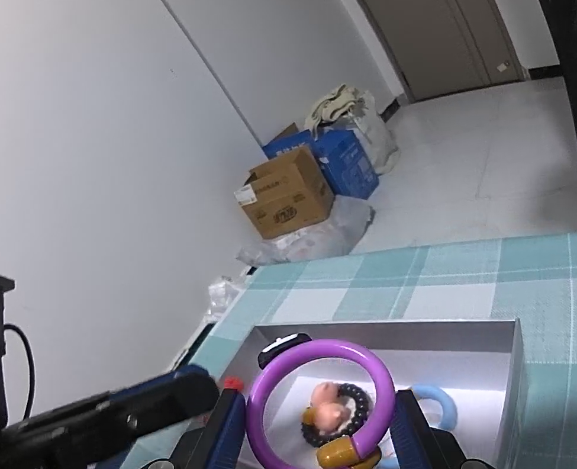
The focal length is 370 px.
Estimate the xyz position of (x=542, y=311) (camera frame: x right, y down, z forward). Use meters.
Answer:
(0.169, 0.045, 0.197)

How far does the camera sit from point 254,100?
1460mm

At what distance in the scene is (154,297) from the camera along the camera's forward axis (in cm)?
107.7

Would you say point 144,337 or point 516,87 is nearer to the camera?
point 144,337

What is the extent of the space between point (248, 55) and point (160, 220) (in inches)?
33.03

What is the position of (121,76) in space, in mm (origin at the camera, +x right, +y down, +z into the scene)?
(-554, -546, 1046)

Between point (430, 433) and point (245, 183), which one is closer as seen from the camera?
point (430, 433)

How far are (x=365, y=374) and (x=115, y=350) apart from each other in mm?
955

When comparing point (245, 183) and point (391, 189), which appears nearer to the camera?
point (245, 183)

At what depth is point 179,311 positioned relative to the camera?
1.129m

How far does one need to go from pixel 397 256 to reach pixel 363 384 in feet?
0.485

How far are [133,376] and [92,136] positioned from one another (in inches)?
29.07

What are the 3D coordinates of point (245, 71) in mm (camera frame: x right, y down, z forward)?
(-190, -699, 1439)

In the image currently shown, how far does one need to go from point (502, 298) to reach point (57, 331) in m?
1.028

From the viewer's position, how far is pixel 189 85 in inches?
48.74

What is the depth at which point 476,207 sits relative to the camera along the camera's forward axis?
41.33 inches

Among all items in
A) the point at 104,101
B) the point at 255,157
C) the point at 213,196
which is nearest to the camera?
the point at 104,101

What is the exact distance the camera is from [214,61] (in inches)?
52.30

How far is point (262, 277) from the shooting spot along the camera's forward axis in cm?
44.7

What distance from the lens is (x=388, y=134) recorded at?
1631 mm

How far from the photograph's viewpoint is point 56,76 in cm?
88.7

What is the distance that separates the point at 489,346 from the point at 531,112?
178.4cm

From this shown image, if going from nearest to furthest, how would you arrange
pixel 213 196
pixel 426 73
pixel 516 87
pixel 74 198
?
pixel 74 198, pixel 213 196, pixel 516 87, pixel 426 73
